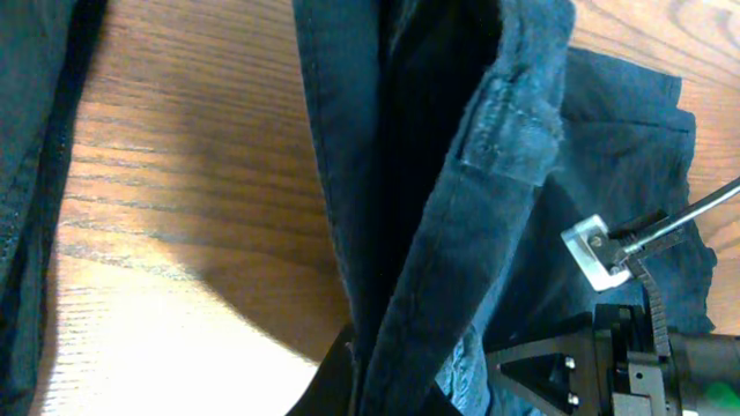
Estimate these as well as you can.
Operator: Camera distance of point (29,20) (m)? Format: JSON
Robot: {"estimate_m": 0.151}
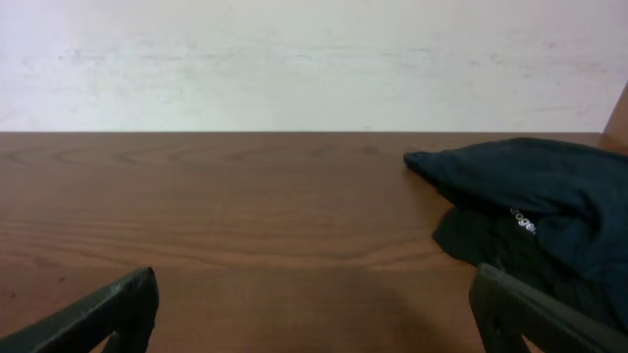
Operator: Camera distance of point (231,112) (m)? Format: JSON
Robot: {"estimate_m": 0.596}
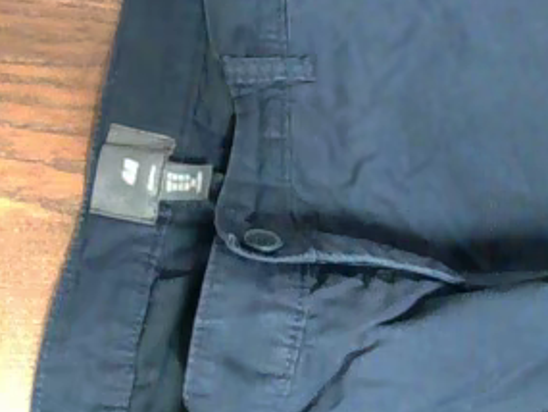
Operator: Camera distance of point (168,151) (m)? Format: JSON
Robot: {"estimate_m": 0.278}
